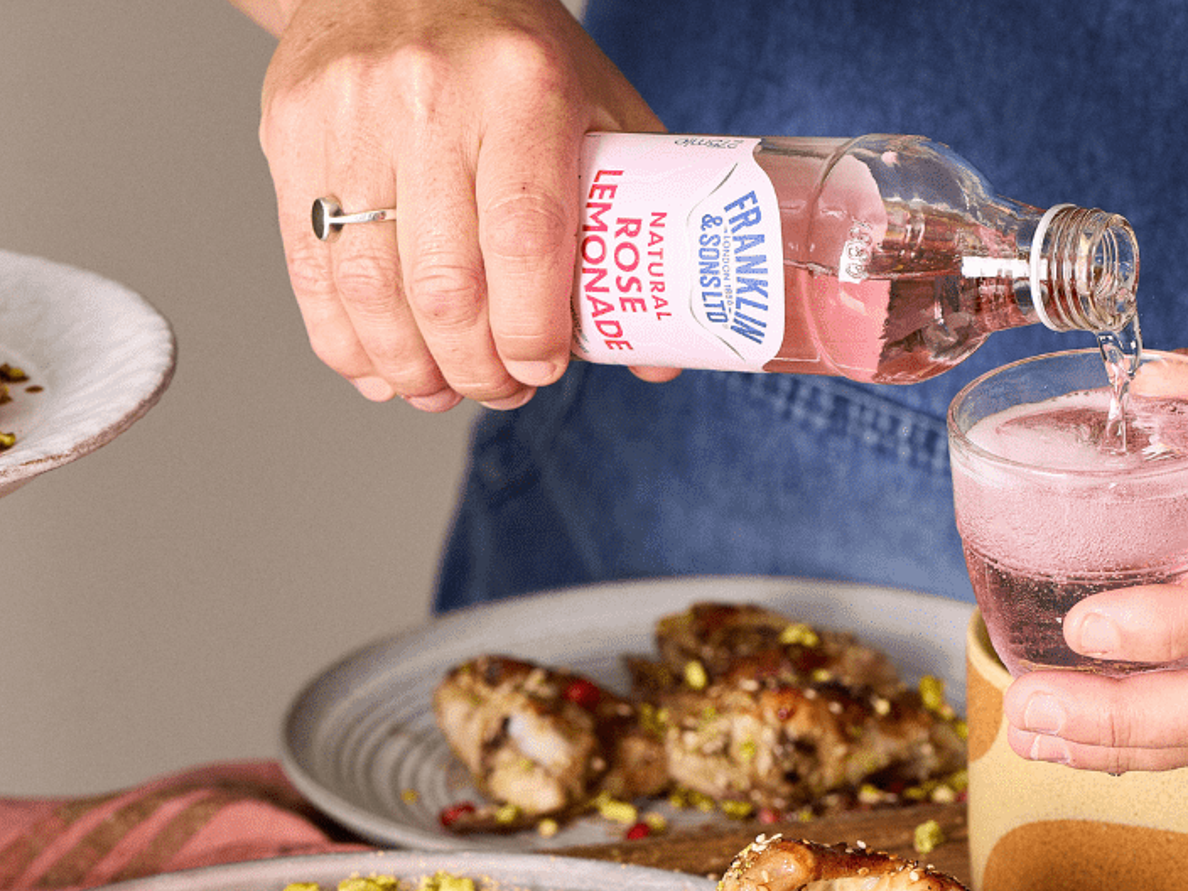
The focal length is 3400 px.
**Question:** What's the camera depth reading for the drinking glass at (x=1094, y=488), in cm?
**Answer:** 76.2 cm

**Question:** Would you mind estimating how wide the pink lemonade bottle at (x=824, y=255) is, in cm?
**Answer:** 5.8 cm

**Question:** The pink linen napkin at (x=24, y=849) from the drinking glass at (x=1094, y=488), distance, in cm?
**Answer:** 38.8 cm

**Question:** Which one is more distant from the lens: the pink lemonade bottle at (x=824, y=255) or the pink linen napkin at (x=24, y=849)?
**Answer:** the pink linen napkin

